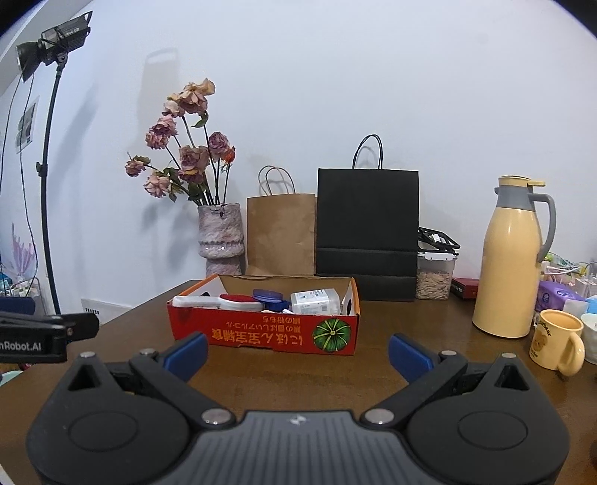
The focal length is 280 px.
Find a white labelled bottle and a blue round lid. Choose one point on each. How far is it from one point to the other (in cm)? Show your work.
White labelled bottle: at (315, 301), depth ≈ 47.4 cm
Blue round lid: at (267, 296), depth ≈ 58.8 cm
Gap across the image ≈ 9.6 cm
Depth gap = 58.8 - 47.4 = 11.4 cm
Straight-line distance = √(gap across the image² + depth gap²) = √(9.6² + 11.4²) = 14.9 cm
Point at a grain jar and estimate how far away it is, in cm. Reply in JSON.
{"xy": [435, 274], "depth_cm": 64.9}
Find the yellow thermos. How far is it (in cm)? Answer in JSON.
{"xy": [513, 257], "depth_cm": 39.8}
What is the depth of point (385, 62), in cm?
62.6
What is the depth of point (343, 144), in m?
0.720
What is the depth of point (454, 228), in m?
0.708
